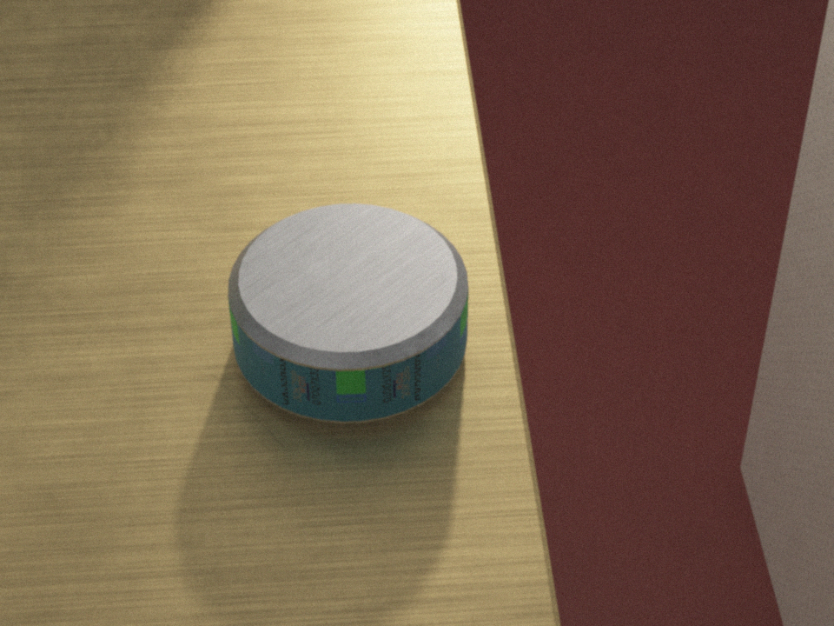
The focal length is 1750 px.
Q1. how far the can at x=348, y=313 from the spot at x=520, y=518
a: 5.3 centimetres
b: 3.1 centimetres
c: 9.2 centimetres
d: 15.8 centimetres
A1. c

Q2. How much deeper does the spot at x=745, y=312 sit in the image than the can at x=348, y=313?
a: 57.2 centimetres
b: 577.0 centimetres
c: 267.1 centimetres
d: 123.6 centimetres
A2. d

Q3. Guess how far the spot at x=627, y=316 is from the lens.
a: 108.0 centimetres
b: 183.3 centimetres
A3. b

